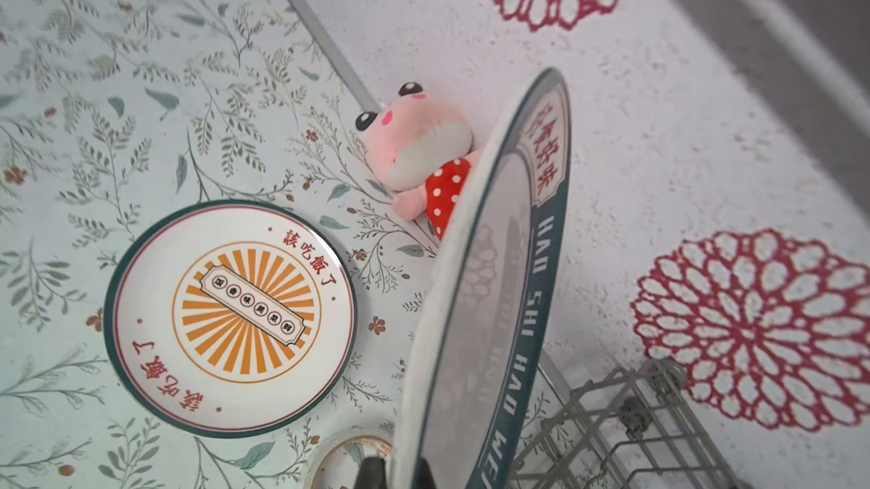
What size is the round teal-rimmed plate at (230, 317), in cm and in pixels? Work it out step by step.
Physical size ≈ 18.0 cm
Edges: (176, 212), (283, 425)
Size in the image = √((283 - 176)² + (425 - 212)²) = 238 px
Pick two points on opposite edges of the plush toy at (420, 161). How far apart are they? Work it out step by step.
Physical size ≈ 10.9 cm
Edges: (381, 183), (471, 133)
Size in the image = √((471 - 381)² + (183 - 133)²) = 103 px
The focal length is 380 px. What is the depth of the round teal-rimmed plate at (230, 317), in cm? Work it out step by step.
Depth = focal length · physical size / size in the image = 380 · 18.0 / 238 = 28.7 cm
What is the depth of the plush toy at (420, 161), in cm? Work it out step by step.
Depth = focal length · physical size / size in the image = 380 · 10.9 / 103 = 40.2 cm
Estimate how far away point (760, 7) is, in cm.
24.8
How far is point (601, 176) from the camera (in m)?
0.358
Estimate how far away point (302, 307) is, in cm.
33.4
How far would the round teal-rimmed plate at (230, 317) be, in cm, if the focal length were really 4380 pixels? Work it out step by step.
Depth = focal length · physical size / size in the image = 4380 · 18.0 / 238 = 331.3 cm
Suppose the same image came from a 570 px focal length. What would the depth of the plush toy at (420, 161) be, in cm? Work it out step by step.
Depth = focal length · physical size / size in the image = 570 · 10.9 / 103 = 60.3 cm
